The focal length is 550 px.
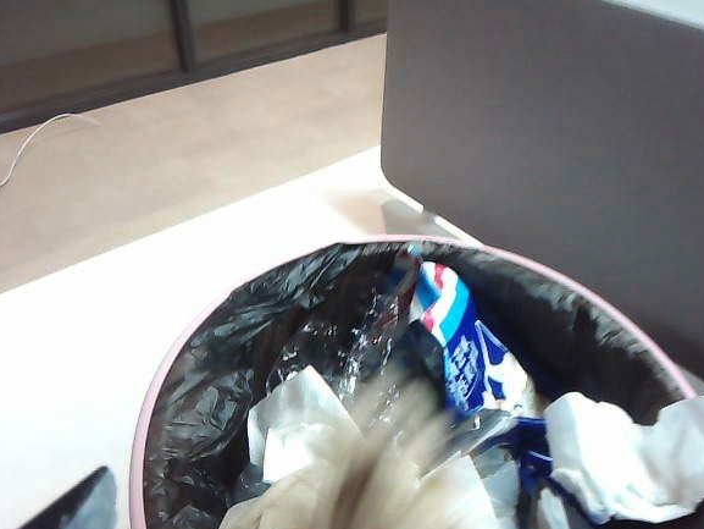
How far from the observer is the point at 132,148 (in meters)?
2.33

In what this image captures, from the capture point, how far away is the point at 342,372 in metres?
0.30

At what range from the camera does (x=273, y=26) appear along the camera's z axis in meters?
3.10

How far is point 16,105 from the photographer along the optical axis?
96.58 inches

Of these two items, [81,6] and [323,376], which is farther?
[81,6]

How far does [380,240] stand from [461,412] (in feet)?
0.39

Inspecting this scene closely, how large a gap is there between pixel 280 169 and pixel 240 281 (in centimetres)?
199.4

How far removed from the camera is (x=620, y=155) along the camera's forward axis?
1.690ft

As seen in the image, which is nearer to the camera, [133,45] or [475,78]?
[475,78]

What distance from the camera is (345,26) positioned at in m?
3.39

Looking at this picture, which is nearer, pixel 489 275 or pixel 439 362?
pixel 439 362

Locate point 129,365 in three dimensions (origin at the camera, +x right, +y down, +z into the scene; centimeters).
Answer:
(-23.0, 10.5, 58.8)

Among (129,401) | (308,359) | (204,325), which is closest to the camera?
(204,325)

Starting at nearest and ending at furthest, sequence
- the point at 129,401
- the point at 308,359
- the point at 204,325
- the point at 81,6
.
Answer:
the point at 204,325, the point at 308,359, the point at 129,401, the point at 81,6

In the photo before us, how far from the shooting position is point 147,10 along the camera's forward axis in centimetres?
263.1

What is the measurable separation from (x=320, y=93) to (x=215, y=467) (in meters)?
2.75

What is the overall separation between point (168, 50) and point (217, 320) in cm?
285.5

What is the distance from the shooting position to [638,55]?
0.46m

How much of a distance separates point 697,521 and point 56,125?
273.7 centimetres

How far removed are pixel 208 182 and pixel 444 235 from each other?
5.141 feet

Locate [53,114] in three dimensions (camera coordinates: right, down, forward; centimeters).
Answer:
(-130.8, -65.8, 249.6)

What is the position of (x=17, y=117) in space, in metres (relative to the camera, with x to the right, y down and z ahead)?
(-1.412, -0.620, 2.412)

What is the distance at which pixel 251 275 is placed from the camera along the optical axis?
0.30 m
